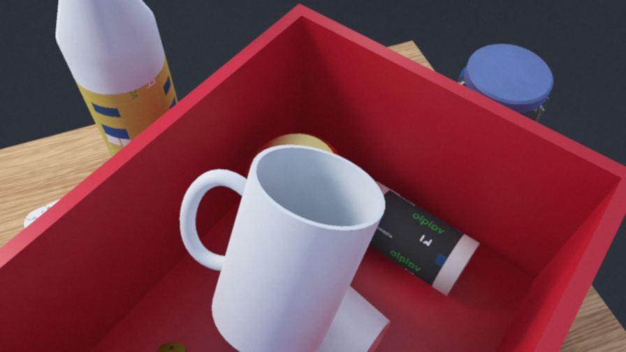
### I want to know how far the bottle located at (421, 242) is from the camera. Roughly is fine.
around 467 millimetres

### I want to know how far the mug located at (284, 250) is from the camera. Roughly is fine.
around 297 millimetres

### I want to know how far point (220, 111) is from the camera. Roughly is fine.
around 434 millimetres

### I want to know how far point (51, 230) is from the camera. Roughly is fine.
around 343 millimetres

